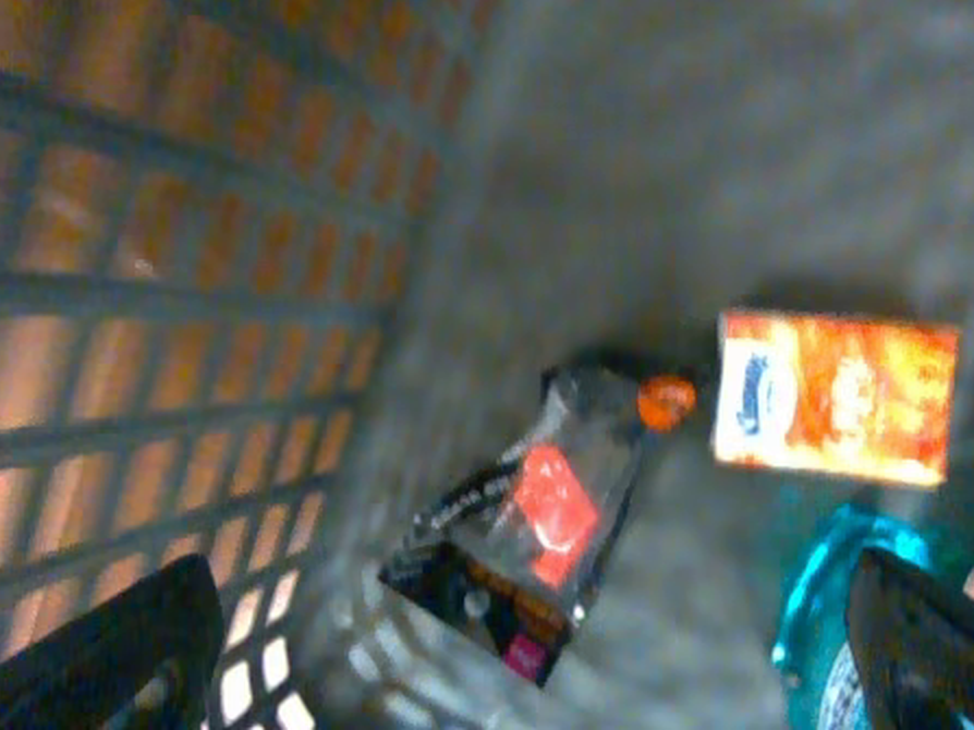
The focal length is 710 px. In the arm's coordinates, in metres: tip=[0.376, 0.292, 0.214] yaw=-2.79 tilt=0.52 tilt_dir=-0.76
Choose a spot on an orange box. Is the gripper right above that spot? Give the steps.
Orange box: pixel (839, 391)
Going straight down, the gripper lands at: (646, 433)
Gap right in the picture ~ 0.065 m
Gap up in the picture ~ 0.018 m
Picture right, in the arm's axes = (cos(yaw), sin(yaw)) = (cos(-2.79), sin(-2.79)) = (-0.939, -0.344)
Picture up, in the arm's axes = (-sin(yaw), cos(yaw)) = (0.344, -0.939)
Move = gap right * picture right + gap up * picture up = 0.065 * (-0.939, -0.344) + 0.018 * (0.344, -0.939) = (-0.055, -0.039) m
New position = tip + move = (0.376, 0.292) + (-0.055, -0.039) = (0.321, 0.253) m
Length of the move = sqrt((-0.055)**2 + (-0.039)**2) = 0.067 m
Lined up (within 0.02 m)? 0.067 >= 0.02, so no
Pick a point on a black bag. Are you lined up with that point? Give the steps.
Black bag: pixel (526, 517)
Going straight down, the gripper lands at: (646, 433)
Gap right in the picture ~ -0.042 m
Gap up in the picture ~ -0.031 m
Picture right, in the arm's axes = (cos(yaw), sin(yaw)) = (cos(-2.79), sin(-2.79)) = (-0.939, -0.344)
Picture up, in the arm's axes = (-sin(yaw), cos(yaw)) = (0.344, -0.939)
Move = gap right * picture right + gap up * picture up = -0.042 * (-0.939, -0.344) + (-0.031) * (0.344, -0.939) = (0.029, 0.044) m
New position = tip + move = (0.376, 0.292) + (0.029, 0.044) = (0.405, 0.336) m
Length of the move = sqrt(0.029**2 + 0.044**2) = 0.053 m
Lined up (within 0.02 m)? 0.053 >= 0.02, so no
